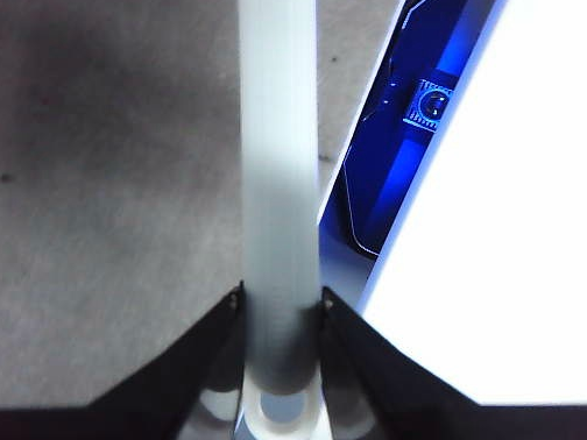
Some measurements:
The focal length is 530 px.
camera-to-handle @ (278, 151) distance (cm) ... 11.5
nearest to cam (the spot at (544, 389)|the spot at (495, 430)) ... spot at (495, 430)
the spot at (393, 5) depth value (cm) ... 24.9
dist the handle @ (278, 151) to the spot at (294, 335) (cm) ... 4.1
